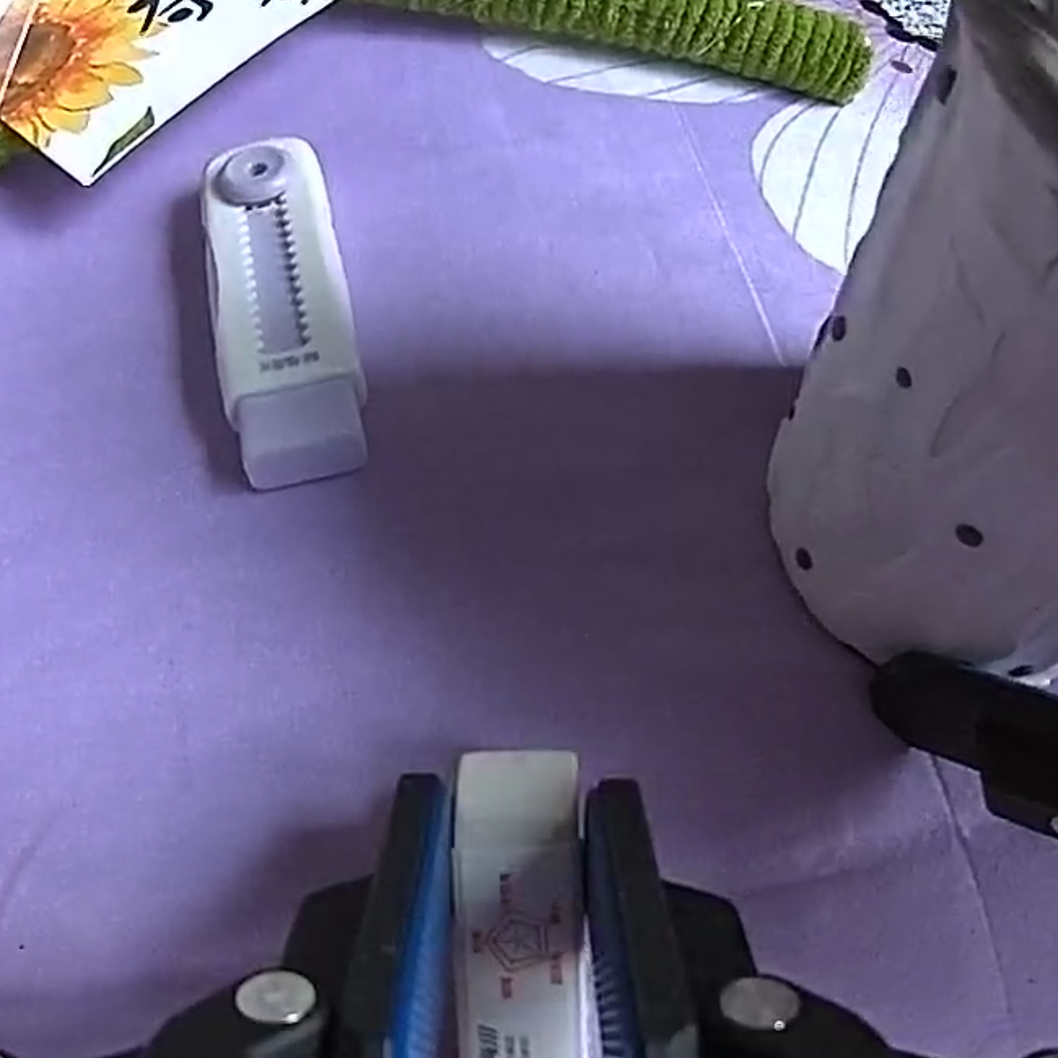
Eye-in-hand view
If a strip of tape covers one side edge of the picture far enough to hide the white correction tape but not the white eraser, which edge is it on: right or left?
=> Left.
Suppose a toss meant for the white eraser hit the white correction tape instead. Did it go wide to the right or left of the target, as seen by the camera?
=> Left.
